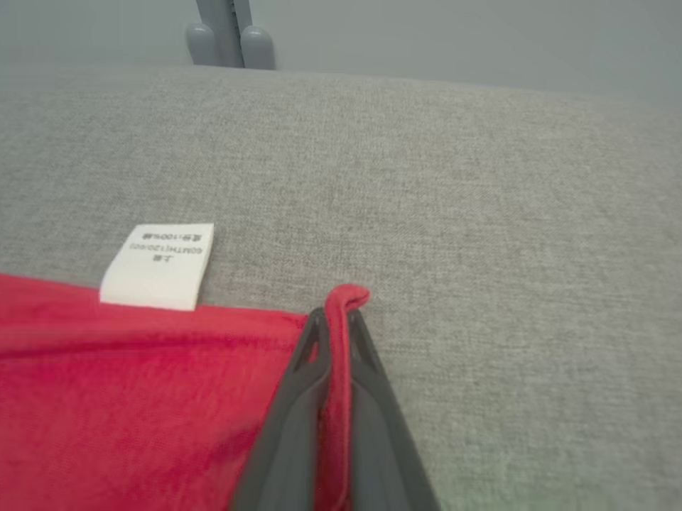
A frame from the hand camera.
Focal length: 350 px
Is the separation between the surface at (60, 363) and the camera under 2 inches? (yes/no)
no
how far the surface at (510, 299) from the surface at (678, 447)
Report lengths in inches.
2.1 inches
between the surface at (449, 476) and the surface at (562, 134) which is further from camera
the surface at (562, 134)
